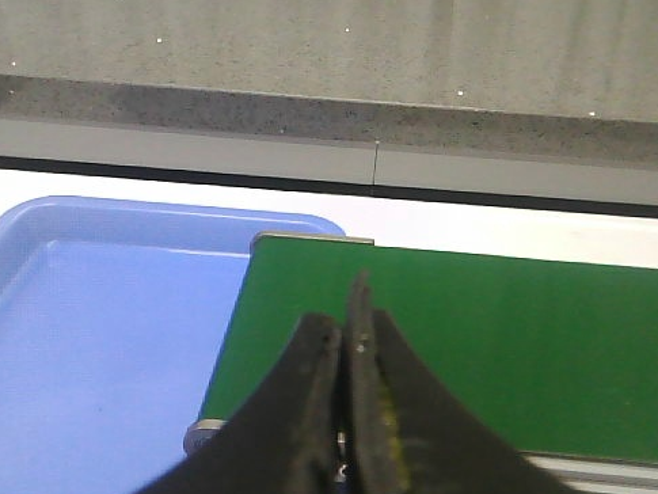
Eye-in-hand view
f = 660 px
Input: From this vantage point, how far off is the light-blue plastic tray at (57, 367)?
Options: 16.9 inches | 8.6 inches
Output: 16.9 inches
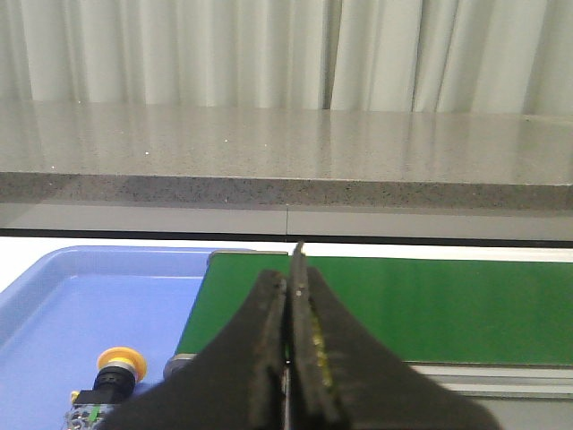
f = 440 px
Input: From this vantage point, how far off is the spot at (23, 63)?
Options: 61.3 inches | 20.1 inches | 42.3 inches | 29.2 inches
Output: 42.3 inches
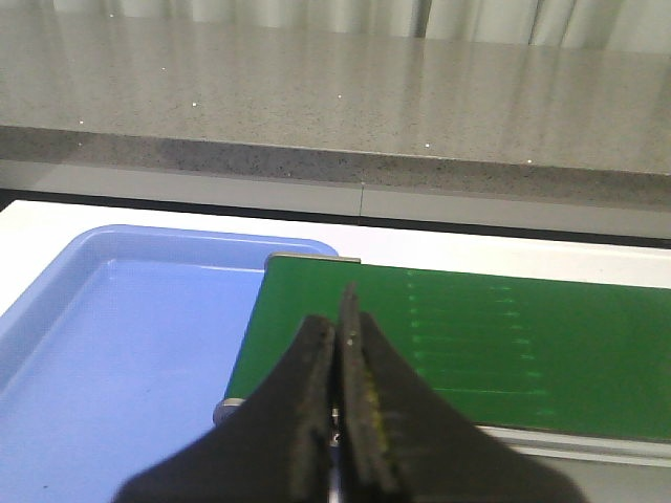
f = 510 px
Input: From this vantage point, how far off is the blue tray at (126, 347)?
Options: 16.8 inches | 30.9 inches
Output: 16.8 inches
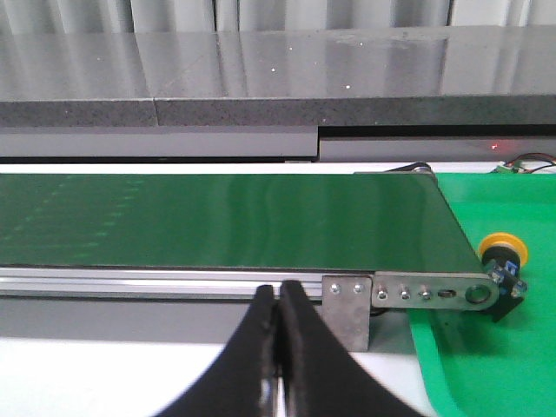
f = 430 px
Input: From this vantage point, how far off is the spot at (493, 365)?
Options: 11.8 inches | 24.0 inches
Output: 11.8 inches
